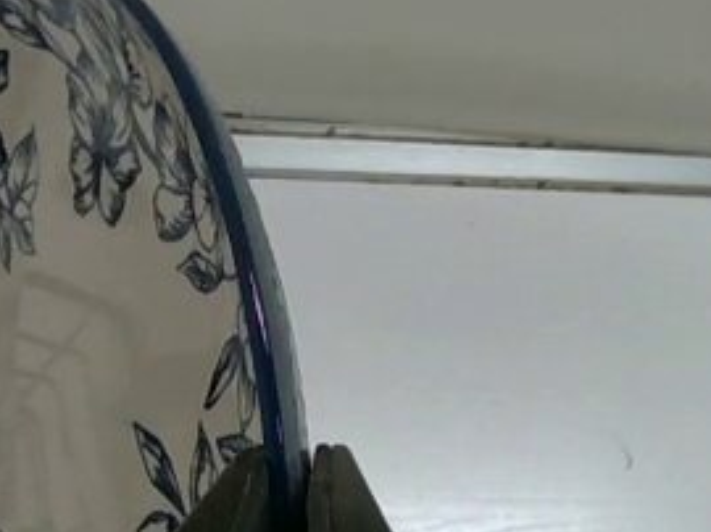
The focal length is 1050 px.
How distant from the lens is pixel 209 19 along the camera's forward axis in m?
0.514

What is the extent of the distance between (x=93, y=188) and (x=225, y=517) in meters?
0.128

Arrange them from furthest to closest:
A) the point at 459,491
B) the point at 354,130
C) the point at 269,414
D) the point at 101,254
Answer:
the point at 354,130, the point at 459,491, the point at 101,254, the point at 269,414

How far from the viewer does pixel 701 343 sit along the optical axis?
0.548 metres

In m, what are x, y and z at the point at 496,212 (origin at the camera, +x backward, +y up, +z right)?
(-0.567, 0.028, 0.076)

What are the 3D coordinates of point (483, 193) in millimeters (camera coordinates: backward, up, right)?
(-571, 39, 69)

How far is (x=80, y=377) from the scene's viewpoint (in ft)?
0.761

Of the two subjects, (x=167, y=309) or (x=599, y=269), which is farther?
(x=599, y=269)

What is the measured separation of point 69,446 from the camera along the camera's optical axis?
0.770 feet

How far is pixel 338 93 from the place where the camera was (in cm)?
56.8

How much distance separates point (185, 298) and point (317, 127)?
1.300 feet

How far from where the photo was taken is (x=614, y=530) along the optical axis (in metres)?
0.484

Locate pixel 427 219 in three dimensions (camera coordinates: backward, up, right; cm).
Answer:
(-55.7, 2.4, 3.8)

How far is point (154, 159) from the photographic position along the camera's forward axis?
0.654 feet

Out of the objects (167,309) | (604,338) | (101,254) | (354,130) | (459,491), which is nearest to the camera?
(167,309)

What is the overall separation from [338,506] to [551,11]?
0.453 meters

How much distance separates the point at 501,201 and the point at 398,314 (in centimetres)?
9.5

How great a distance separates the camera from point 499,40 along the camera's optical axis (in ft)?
1.783

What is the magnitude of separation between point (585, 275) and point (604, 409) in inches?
3.08

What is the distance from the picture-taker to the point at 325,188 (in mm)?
555

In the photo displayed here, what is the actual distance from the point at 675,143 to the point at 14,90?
471 mm

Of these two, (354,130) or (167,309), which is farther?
(354,130)

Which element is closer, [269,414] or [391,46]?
[269,414]
